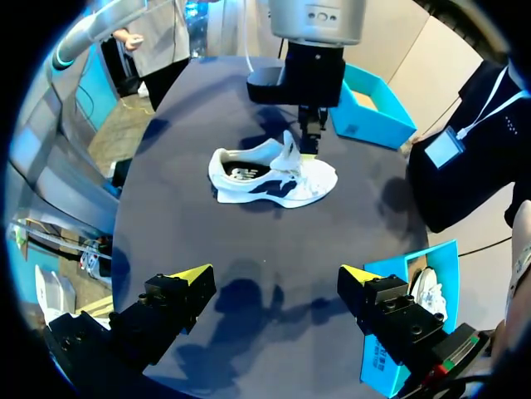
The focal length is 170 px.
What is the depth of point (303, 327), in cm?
31.0
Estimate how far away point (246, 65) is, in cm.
63.0
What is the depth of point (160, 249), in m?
0.319
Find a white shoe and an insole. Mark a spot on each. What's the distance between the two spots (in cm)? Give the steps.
White shoe: at (270, 172), depth: about 31.7 cm
Insole: at (242, 170), depth: about 37.1 cm
Offset in the image plane: about 6.4 cm
Depth offset = 37.1 - 31.7 = 5.4 cm
Distance = sqrt(offset in the image plane^2 + depth offset^2) = sqrt(6.4^2 + 5.4^2) = 8.4 cm
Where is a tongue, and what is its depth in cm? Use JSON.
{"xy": [288, 161], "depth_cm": 30.0}
